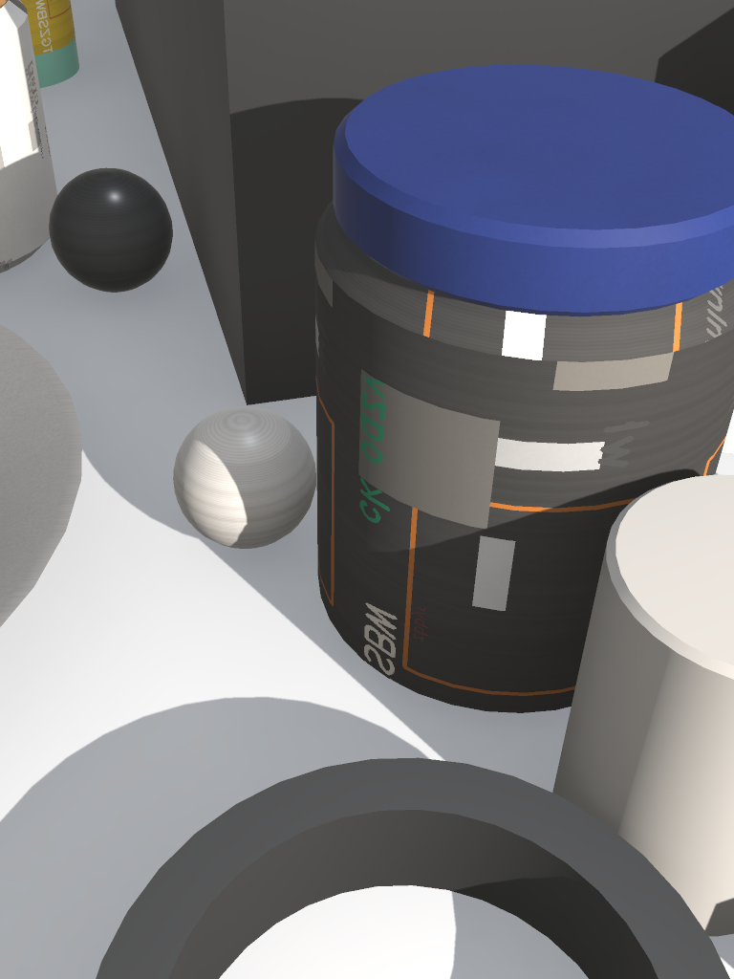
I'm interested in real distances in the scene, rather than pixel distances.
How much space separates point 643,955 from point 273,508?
0.413 feet

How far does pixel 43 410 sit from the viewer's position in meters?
0.281

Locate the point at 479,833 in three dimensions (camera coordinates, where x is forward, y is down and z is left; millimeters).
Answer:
(189, 59, -19)

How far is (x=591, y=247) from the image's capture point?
0.164 meters

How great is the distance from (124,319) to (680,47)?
0.186 meters

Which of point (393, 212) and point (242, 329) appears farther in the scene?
point (242, 329)

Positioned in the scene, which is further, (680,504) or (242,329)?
(242,329)

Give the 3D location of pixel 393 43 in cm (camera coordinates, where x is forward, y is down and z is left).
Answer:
(26.7, -10.8, -0.6)

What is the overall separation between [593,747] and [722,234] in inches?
3.41

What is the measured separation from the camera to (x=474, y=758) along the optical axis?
8.91 inches

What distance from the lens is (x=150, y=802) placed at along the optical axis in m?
0.216

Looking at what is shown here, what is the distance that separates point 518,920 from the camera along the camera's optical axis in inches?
7.83

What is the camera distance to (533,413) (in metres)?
0.180

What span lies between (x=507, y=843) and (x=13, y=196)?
27.5 cm

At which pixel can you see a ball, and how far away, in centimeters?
(245, 477), 25.1 centimeters

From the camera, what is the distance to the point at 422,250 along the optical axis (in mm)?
173

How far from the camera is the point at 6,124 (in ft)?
1.148

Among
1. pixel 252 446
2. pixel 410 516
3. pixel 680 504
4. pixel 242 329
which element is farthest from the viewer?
pixel 242 329
